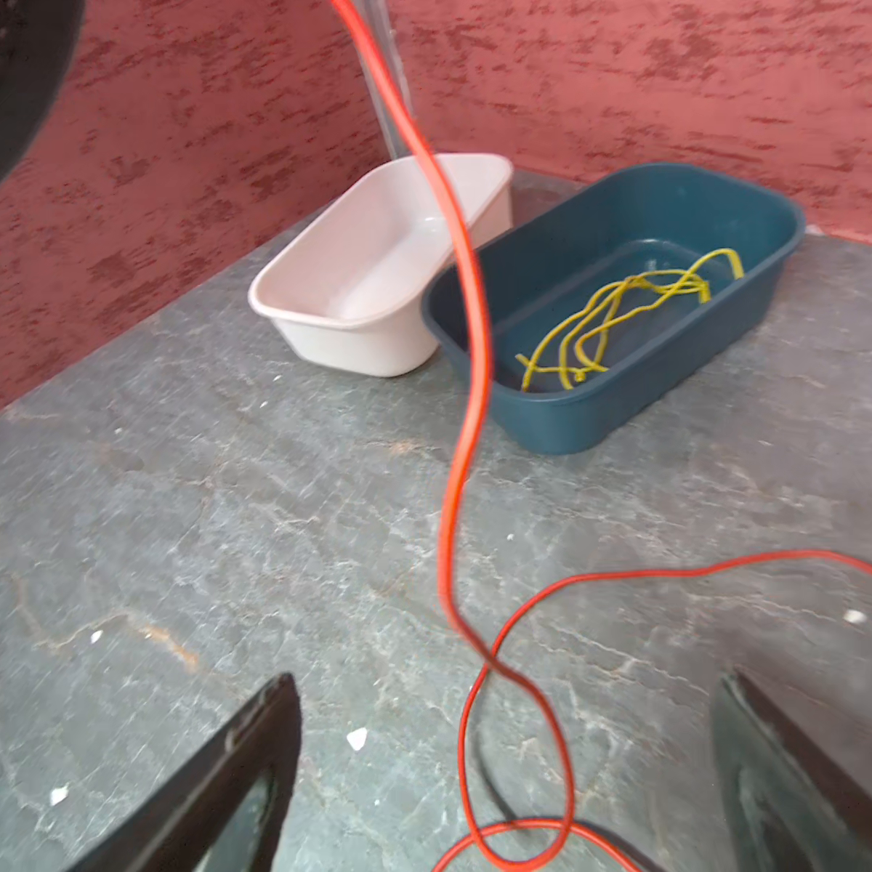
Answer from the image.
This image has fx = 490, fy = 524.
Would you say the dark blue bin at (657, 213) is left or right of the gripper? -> Right
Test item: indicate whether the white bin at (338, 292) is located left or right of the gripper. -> Left
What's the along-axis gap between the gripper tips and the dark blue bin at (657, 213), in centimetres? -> 37.8 cm
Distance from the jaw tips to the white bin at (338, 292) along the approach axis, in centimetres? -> 42.3 cm
